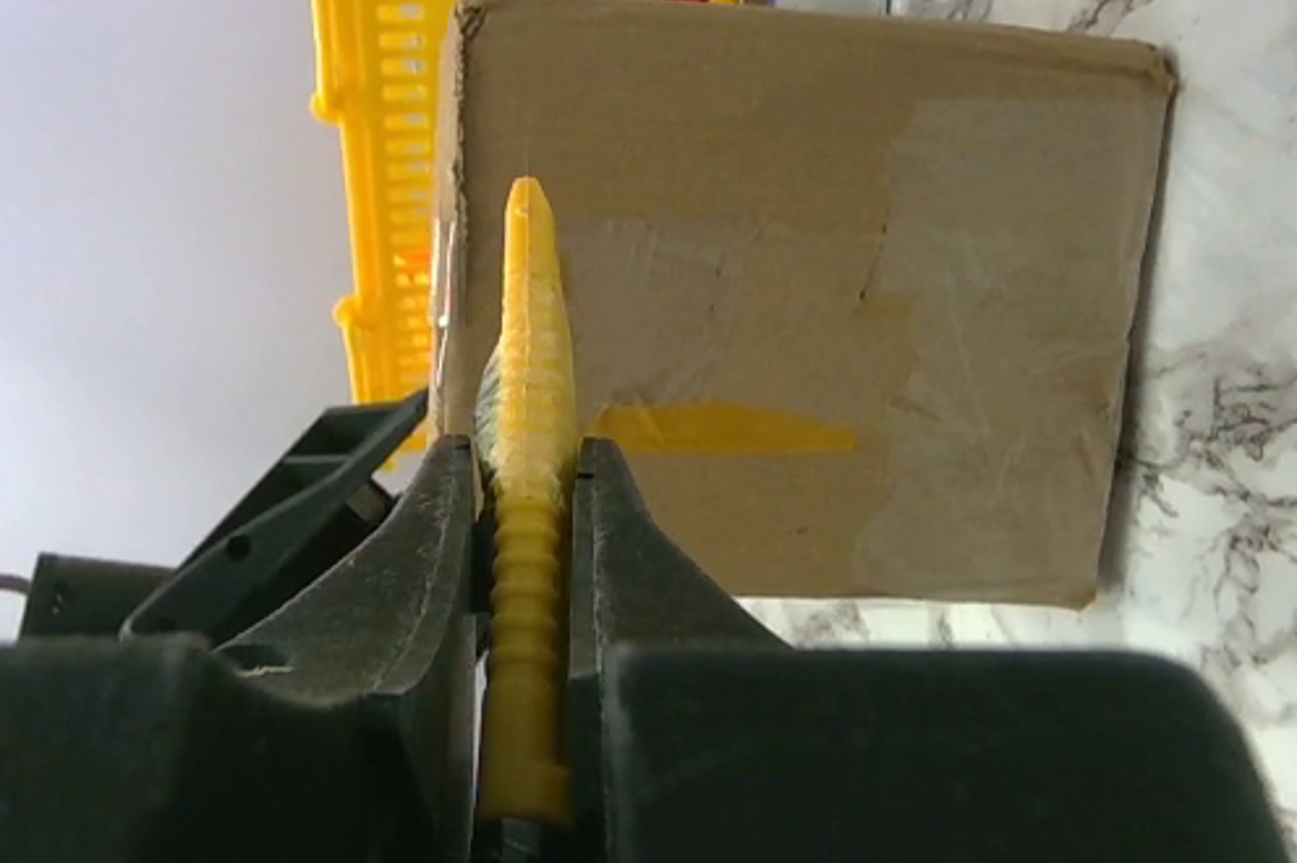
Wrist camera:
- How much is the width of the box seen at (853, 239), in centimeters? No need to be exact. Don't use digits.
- seventeen centimetres
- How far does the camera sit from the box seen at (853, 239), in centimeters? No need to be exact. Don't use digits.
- twenty-four centimetres
